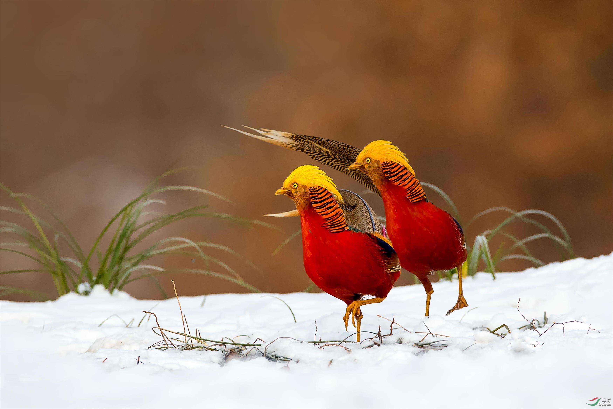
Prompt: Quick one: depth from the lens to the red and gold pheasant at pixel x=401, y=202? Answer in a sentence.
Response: The depth of the red and gold pheasant at pixel x=401, y=202 is 1.26 metres.

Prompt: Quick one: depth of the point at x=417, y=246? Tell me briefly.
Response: The depth of the point at x=417, y=246 is 1.26 metres.

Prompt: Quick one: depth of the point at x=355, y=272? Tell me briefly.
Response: The depth of the point at x=355, y=272 is 1.22 metres.

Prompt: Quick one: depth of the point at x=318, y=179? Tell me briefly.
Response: The depth of the point at x=318, y=179 is 1.22 metres.

